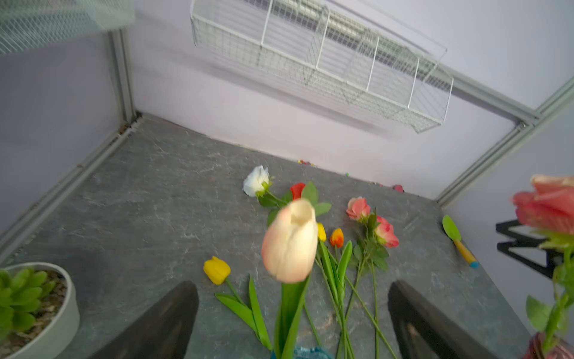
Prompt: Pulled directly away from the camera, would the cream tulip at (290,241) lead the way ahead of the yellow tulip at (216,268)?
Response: no

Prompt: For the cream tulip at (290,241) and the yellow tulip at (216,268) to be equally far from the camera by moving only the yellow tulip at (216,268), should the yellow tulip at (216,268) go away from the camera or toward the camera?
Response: toward the camera

